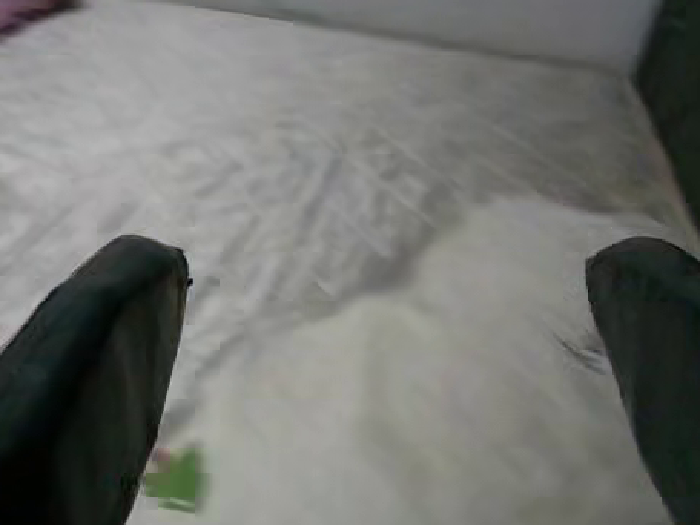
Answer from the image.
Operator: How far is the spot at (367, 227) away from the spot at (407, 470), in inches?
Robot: It comes to 18.6 inches.
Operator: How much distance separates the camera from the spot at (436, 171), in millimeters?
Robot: That's 908 millimeters.
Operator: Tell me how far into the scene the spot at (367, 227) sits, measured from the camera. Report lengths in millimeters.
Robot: About 787 millimeters from the camera.
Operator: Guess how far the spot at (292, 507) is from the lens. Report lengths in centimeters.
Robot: The depth is 33.2 centimeters.
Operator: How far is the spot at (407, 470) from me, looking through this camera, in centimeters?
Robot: Its depth is about 34.0 centimeters.
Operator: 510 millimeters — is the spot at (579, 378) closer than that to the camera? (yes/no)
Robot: Yes.
